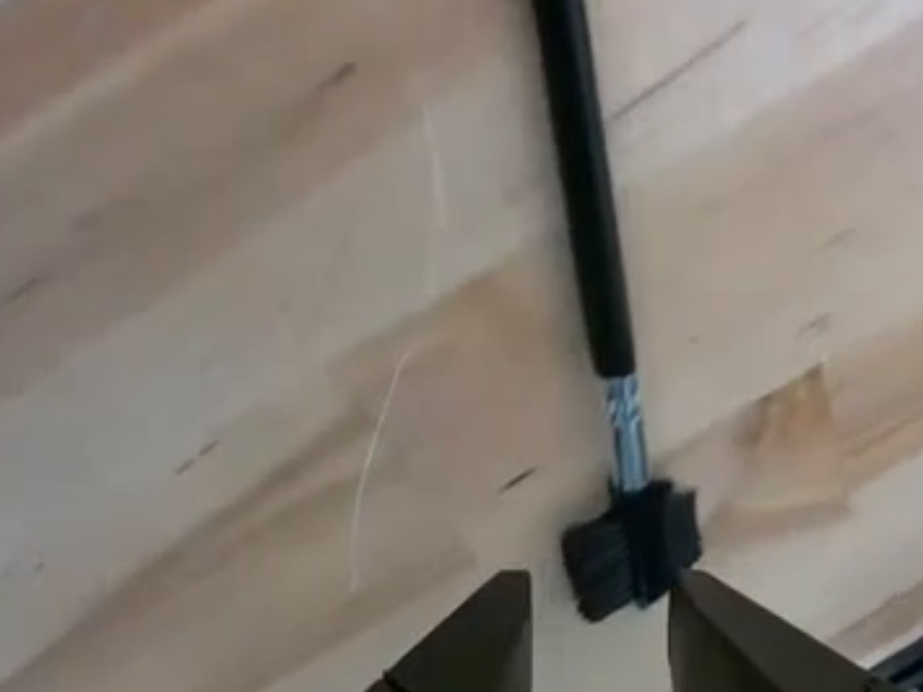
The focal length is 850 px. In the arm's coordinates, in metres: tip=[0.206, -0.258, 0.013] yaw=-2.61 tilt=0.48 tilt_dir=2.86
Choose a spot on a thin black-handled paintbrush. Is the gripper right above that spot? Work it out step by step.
Thin black-handled paintbrush: pixel (601, 292)
Spot straight below the gripper: (541, 482)
Gap right in the image ~ 0.007 m
Gap up in the image ~ 0.032 m
Image right, in the arm's axes = (cos(yaw), sin(yaw)) = (cos(-2.61), sin(-2.61)) = (-0.862, -0.507)
Image up, in the arm's axes = (-sin(yaw), cos(yaw)) = (0.507, -0.862)
Move = gap right * image right + gap up * image up = 0.007 * (-0.862, -0.507) + 0.032 * (0.507, -0.862) = (0.010, -0.031) m
Goal = tip + move = (0.206, -0.258) + (0.010, -0.031) = (0.216, -0.289) m
Distance to move = sqrt(0.010**2 + (-0.031)**2) = 0.033 m
Lined up (within 0.02 m)? 0.033 >= 0.02, so no
